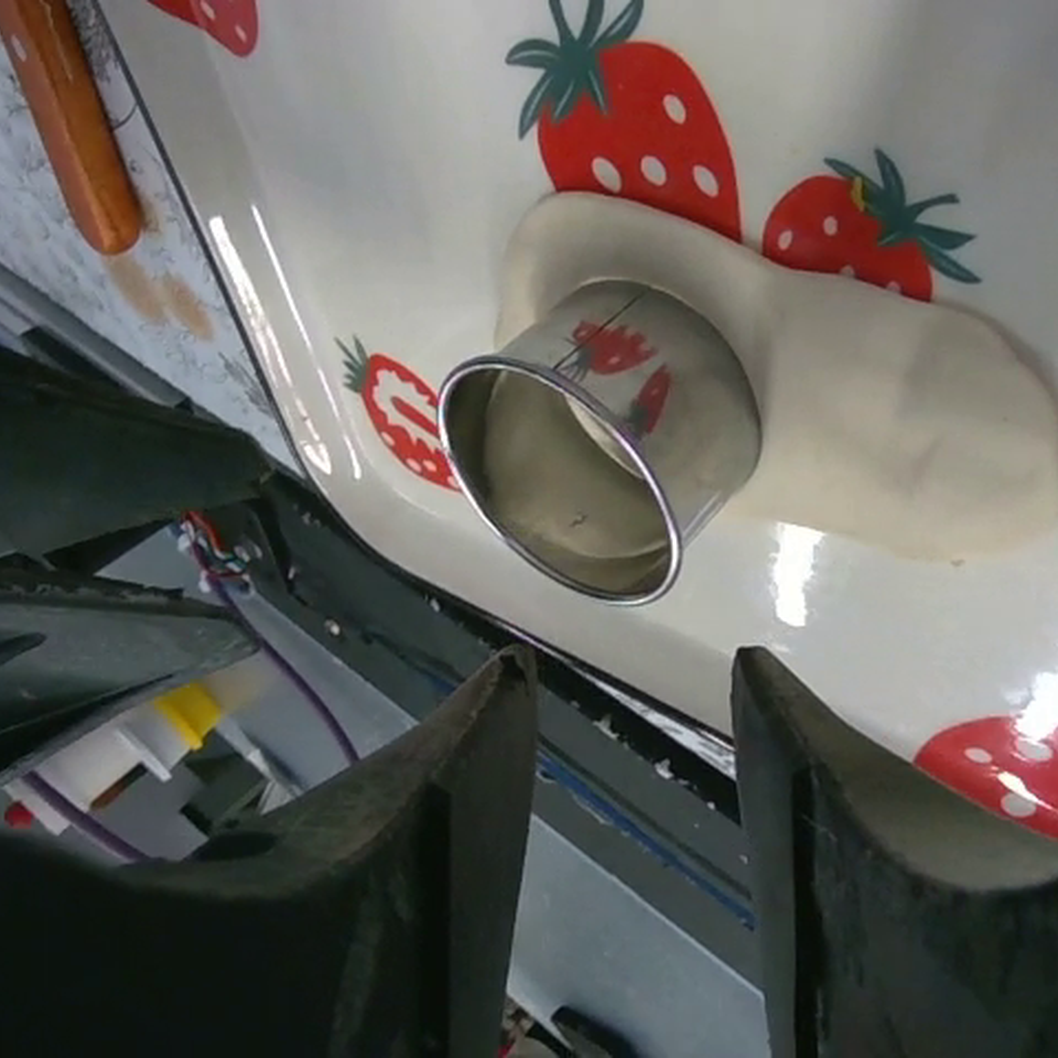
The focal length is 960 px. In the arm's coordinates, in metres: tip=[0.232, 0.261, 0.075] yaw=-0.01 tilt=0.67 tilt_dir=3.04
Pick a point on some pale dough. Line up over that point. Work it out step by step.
Pale dough: pixel (913, 430)
Where the gripper would land: (840, 445)
Offset right in the image ≈ 0.013 m
Offset up in the image ≈ 0.009 m
Image right, in the arm's axes = (cos(yaw), sin(yaw)) = (cos(-0.01), sin(-0.01)) = (1.000, -0.010)
Image up, in the arm's axes = (-sin(yaw), cos(yaw)) = (0.010, 1.000)
Move = offset right × image right + offset up × image up = 0.013 × (1.000, -0.010) + 0.009 × (0.010, 1.000) = (0.013, 0.009) m
Target = tip + move = (0.232, 0.261) + (0.013, 0.009) = (0.245, 0.270) m
Length of the move = √(0.013² + 0.009²) = 0.016 m
Lined up already (within 0.02 m)? 0.016 < 0.02, so yes
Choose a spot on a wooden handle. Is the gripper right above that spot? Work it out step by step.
Wooden handle: pixel (62, 76)
Where the gripper would land: (840, 445)
Offset right in the image ≈ -0.269 m
Offset up in the image ≈ 0.010 m
Image right, in the arm's axes = (cos(yaw), sin(yaw)) = (cos(-0.01), sin(-0.01)) = (1.000, -0.010)
Image up, in the arm's axes = (-sin(yaw), cos(yaw)) = (0.010, 1.000)
Move = offset right × image right + offset up × image up = -0.269 × (1.000, -0.010) + 0.010 × (0.010, 1.000) = (-0.269, 0.013) m
Target = tip + move = (0.232, 0.261) + (-0.269, 0.013) = (-0.037, 0.274) m
Length of the move = √((-0.269)² + 0.013²) = 0.269 m
Lined up (within 0.02 m)? 0.269 ≥ 0.02, so no
